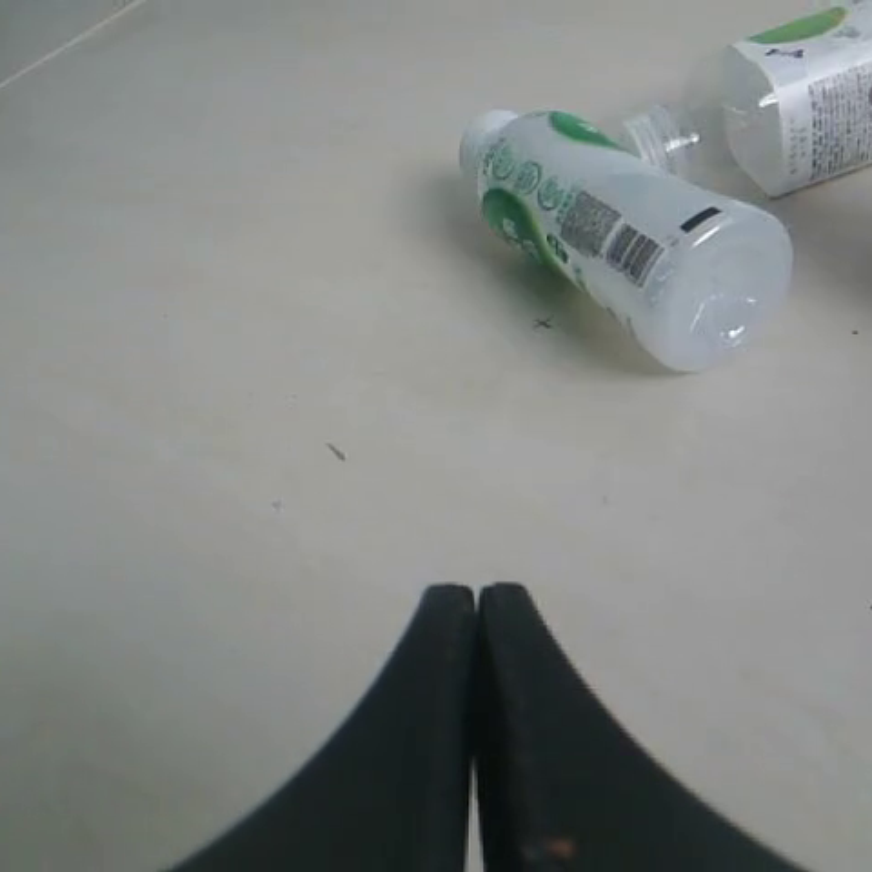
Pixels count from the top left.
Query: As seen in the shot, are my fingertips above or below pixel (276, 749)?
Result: Above.
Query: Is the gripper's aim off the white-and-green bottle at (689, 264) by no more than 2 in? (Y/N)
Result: N.
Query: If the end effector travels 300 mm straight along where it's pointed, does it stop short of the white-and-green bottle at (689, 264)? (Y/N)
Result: N.
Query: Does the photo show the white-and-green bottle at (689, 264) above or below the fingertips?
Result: Above.
